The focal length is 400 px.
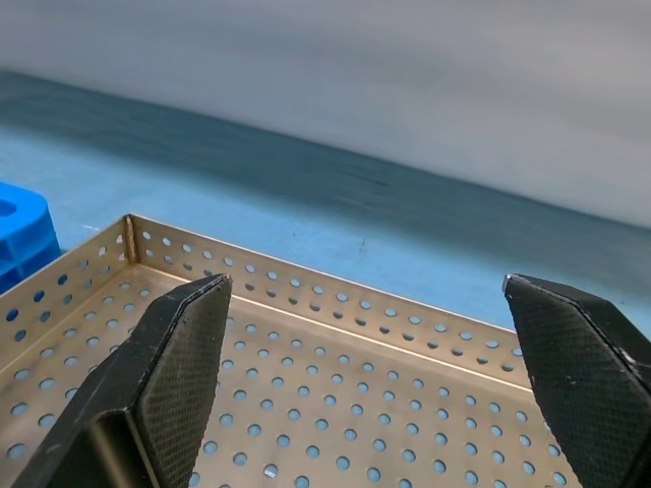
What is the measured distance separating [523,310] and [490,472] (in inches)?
5.65

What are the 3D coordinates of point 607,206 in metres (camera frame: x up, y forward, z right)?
(0.043, 0.439, 0.321)

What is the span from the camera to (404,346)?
9.67 inches

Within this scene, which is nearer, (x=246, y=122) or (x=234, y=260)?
(x=234, y=260)

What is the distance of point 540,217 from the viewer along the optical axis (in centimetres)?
40.9

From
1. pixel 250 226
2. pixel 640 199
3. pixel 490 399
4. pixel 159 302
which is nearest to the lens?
pixel 159 302

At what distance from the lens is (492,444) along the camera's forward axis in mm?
203

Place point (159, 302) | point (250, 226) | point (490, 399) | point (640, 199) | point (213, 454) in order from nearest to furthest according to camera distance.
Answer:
point (159, 302)
point (213, 454)
point (490, 399)
point (250, 226)
point (640, 199)

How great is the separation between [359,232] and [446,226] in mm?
88

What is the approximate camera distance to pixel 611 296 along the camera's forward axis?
31.5 cm

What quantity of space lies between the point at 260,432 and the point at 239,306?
3.39 inches

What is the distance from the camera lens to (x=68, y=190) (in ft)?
1.09

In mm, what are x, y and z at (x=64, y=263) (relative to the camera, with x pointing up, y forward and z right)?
(-10, 218, -138)

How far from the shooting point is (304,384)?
0.712 feet

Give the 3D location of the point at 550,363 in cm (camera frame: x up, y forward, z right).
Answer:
(-2.4, 7.9, 4.7)

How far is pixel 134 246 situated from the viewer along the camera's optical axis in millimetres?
271

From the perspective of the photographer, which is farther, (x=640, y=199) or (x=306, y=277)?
(x=640, y=199)

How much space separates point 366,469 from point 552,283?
0.457ft

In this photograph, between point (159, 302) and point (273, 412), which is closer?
point (159, 302)

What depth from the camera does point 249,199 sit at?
14.09 inches

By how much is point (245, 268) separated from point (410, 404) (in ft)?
0.41

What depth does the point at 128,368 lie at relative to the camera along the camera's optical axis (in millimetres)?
63

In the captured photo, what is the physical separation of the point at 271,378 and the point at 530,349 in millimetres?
157
